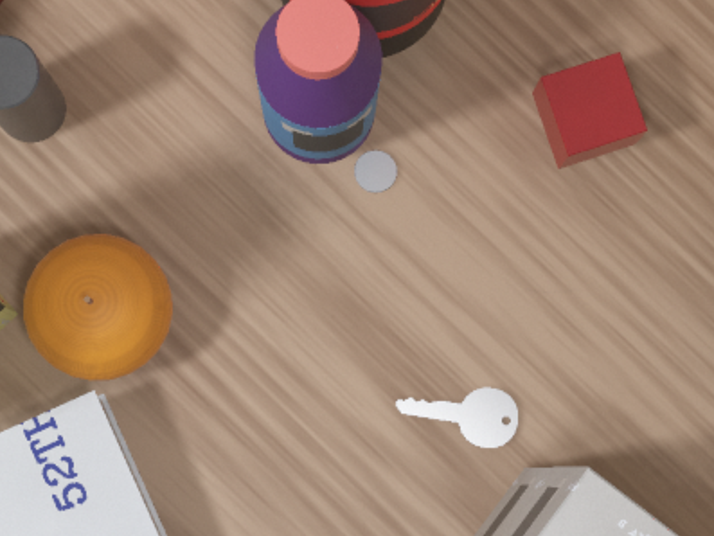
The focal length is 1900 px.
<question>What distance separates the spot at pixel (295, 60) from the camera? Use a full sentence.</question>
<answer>The camera sees the spot at pixel (295, 60) at a depth of 69 cm.</answer>
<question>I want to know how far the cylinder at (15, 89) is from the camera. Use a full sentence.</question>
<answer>Relative to the camera, the cylinder at (15, 89) sits at a depth of 76 cm.</answer>
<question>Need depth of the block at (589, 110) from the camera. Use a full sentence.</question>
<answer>The block at (589, 110) has a depth from the camera of 80 cm.</answer>
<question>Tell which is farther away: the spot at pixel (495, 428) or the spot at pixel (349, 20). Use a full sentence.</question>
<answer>Comparing the spot at pixel (349, 20) and the spot at pixel (495, 428), the more distant object is the spot at pixel (495, 428).</answer>
